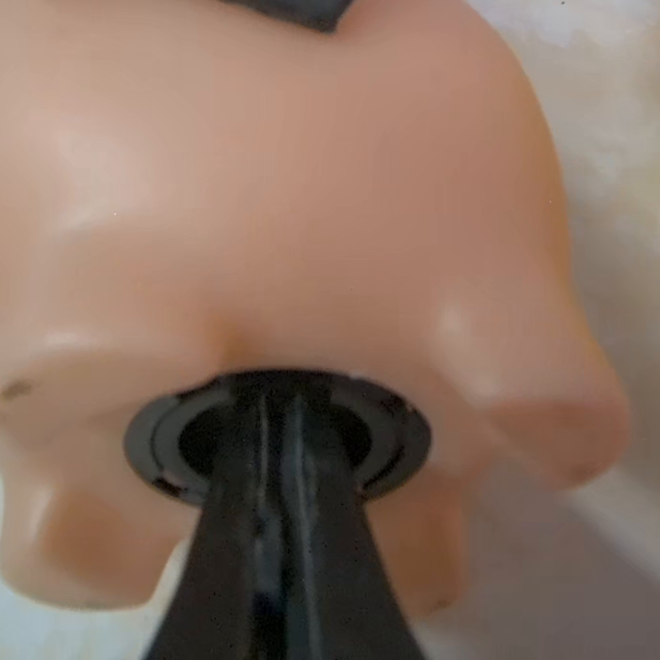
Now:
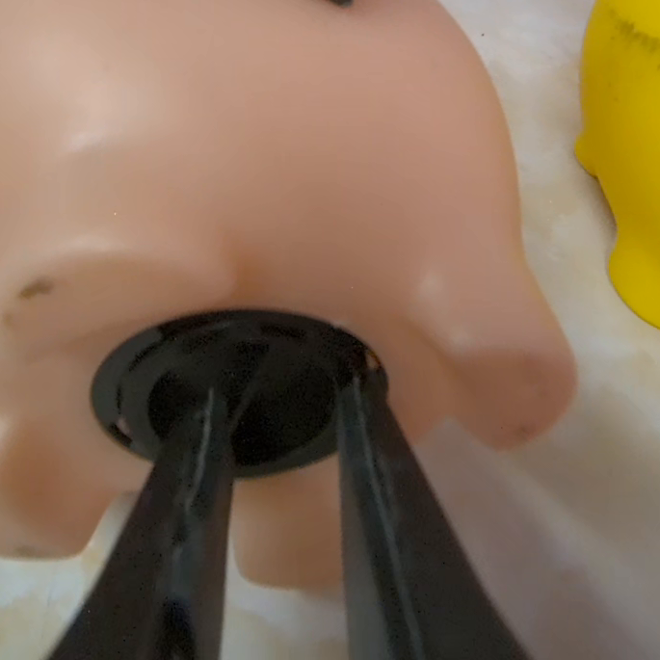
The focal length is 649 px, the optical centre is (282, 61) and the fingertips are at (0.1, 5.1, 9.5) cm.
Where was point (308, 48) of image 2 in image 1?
[290, 88]
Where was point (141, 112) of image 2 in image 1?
[112, 190]
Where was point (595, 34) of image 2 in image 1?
out of view
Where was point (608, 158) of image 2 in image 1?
out of view
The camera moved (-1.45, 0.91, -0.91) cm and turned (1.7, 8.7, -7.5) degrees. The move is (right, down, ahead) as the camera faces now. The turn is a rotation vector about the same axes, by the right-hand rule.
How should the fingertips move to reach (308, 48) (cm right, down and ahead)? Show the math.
Same point in image 1: (290, 88)
Lens distortion: small
With the camera's turn undone = (290, 88) rotated by (-1.7, -8.7, 7.5) degrees = (186, 102)
Parallax in x = 186 - 308 = -122 px
Pixels from centre = 186 - 282 = -96 px
Depth = (focal length · move right - pixels from centre · move ahead) / parallax = (649 · (-1.45) - (-96) · (-0.91)) / (-122) = (-941.05 - 87.36) / (-122) = -1028.41 / (-122) = 8.4 cm
Right of the camera = (x - centre x) · depth / focal length = (308 - 282) · 8.4 / 649 = 0.3 cm
Down from the camera = (y - centre y) · depth / focal length = (48 - 61) · 8.4 / 649 = -0.2 cm
Offset = (right, down, depth) - fingertips = (0.3, -0.2, 8.4) - (0.1, 5.1, 9.5) = (0.2, -5.3, -1.1) cm
Between the fingers? no
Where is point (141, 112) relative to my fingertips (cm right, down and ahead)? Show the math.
Same point in image 1: (112, 190)
Lens distortion: small
With the camera's turn undone = (112, 190) rotated by (-1.7, -8.7, 7.5) degrees = (-18, 186)
Parallax in x = -18 - 141 = -159 px
Pixels from centre = -18 - 282 = -300 px
Depth = (focal length · move right - pixels from centre · move ahead) / parallax = (649 · (-1.45) - (-300) · (-0.91)) / (-159) = (-941.05 - 273) / (-159) = -1214.05 / (-159) = 7.6 cm
Right of the camera = (x - centre x) · depth / focal length = (141 - 282) · 7.6 / 649 = -1.7 cm
Down from the camera = (y - centre y) · depth / focal length = (112 - 61) · 7.6 / 649 = 0.6 cm
Offset = (right, down, depth) - fingertips = (-1.7, 0.6, 7.6) - (0.1, 5.1, 9.5) = (-1.8, -4.5, -1.9) cm
Between the fingers? no
